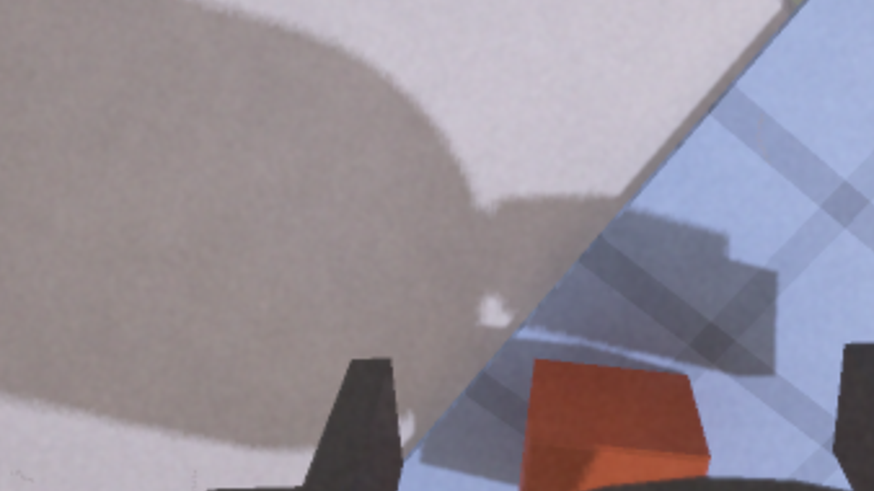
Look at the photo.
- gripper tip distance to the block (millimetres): 4
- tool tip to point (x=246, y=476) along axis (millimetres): 23
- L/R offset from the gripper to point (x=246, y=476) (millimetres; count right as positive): -69
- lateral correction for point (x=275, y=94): left
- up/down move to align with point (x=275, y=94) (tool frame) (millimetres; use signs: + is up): 44
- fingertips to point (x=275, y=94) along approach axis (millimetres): 26
